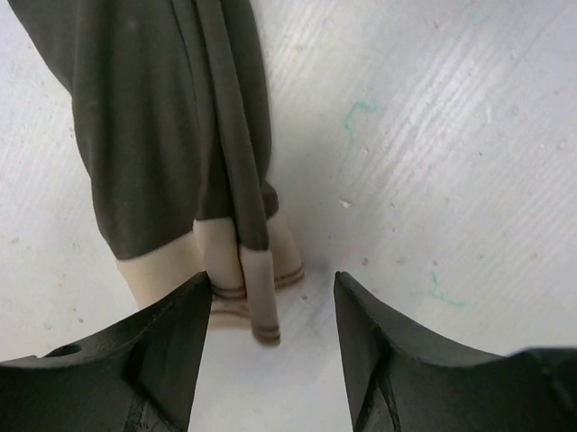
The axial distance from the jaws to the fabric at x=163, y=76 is 50mm.
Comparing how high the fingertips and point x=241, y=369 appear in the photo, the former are higher.
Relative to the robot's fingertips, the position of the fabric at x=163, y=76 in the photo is higher.
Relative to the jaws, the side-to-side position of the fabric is 42mm left.
